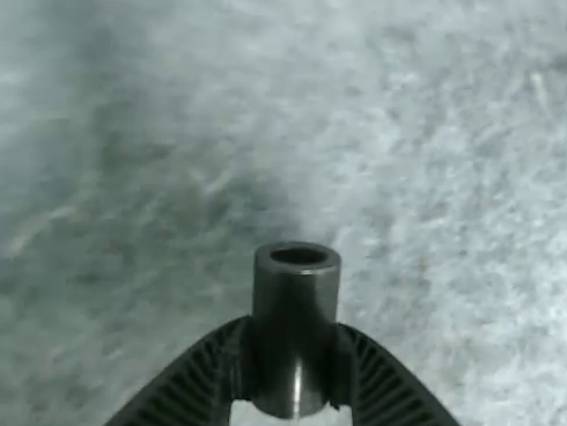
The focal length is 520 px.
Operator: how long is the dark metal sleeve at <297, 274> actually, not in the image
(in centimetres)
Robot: 3.9 cm.
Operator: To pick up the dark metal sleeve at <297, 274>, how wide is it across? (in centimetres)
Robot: 1.8 cm.
